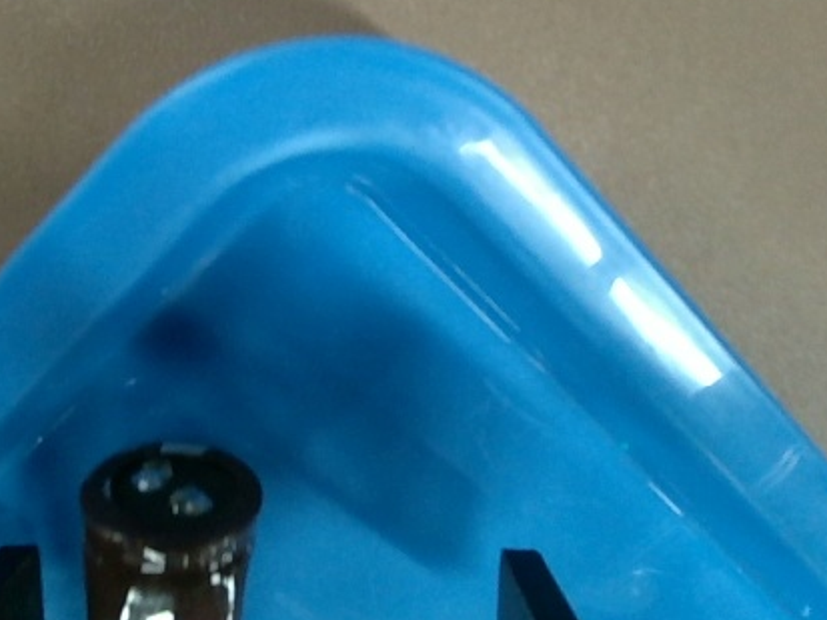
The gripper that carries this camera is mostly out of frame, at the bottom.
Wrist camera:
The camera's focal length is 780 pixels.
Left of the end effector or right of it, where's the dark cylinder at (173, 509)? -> Left
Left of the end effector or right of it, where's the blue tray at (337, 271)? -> Right
